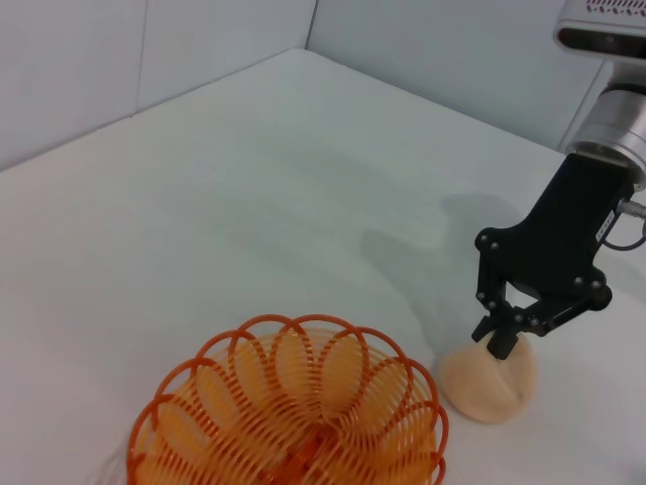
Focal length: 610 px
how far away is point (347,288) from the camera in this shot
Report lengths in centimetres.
47.4
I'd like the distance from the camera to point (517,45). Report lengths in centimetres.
79.9
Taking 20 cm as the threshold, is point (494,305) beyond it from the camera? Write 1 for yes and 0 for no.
1
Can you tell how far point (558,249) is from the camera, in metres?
0.365
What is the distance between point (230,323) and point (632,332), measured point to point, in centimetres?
35.1
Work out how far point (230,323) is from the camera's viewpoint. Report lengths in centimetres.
40.9
